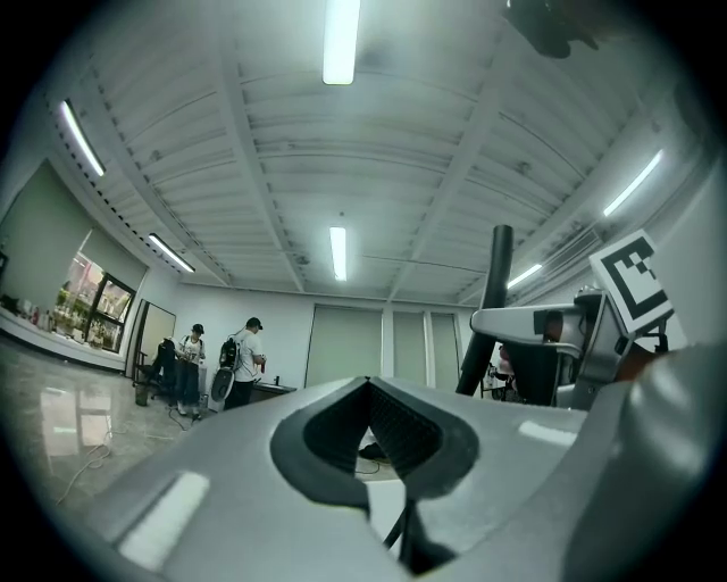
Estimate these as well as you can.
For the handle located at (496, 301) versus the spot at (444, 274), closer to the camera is the handle located at (496, 301).
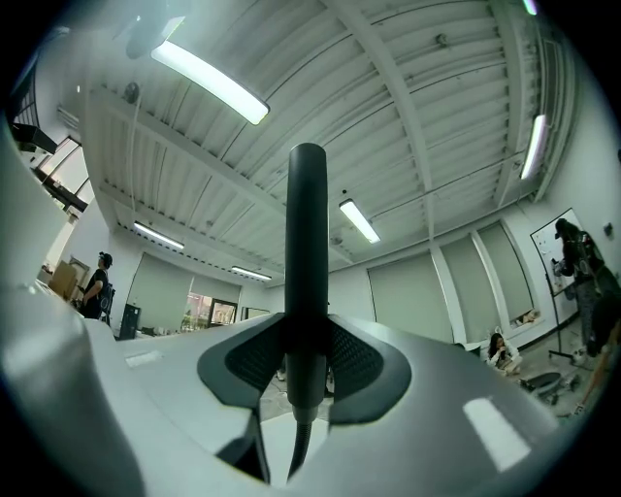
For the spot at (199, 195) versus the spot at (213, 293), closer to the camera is the spot at (199, 195).
